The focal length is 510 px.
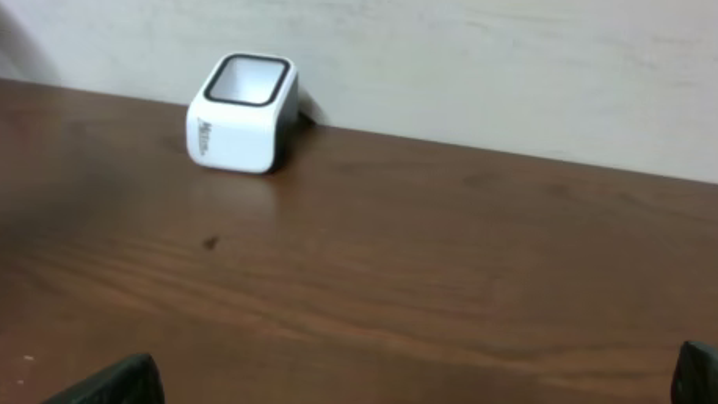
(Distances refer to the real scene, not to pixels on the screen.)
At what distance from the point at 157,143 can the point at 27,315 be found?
10.39 inches

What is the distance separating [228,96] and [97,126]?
0.602 feet

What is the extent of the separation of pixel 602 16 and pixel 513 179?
0.621ft

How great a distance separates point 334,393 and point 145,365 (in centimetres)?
21.4

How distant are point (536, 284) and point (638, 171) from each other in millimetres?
283

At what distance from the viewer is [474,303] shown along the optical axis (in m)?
0.360

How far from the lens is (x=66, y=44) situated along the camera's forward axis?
0.672 metres

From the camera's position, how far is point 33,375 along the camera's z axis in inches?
11.73

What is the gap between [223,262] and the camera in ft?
1.285

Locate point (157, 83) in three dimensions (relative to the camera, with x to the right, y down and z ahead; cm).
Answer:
(-25.1, -14.9, 66.7)

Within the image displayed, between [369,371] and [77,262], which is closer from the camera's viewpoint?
[369,371]

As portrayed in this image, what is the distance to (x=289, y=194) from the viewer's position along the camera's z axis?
485 mm

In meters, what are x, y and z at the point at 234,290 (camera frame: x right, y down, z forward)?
(-0.086, 0.062, 0.365)

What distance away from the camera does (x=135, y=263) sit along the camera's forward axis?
387 mm

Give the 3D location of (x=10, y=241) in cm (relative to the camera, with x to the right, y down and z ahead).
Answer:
(-26.1, 3.0, 40.6)

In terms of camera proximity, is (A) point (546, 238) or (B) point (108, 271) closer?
(B) point (108, 271)

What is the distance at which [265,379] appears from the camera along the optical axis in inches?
11.75

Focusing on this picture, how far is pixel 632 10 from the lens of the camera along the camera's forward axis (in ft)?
1.606

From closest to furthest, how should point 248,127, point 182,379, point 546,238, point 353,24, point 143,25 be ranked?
1. point 182,379
2. point 546,238
3. point 248,127
4. point 353,24
5. point 143,25

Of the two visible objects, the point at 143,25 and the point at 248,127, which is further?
the point at 143,25

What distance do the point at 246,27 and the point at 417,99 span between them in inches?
8.39

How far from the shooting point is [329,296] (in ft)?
1.191

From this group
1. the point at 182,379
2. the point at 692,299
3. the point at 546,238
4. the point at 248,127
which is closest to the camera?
the point at 182,379
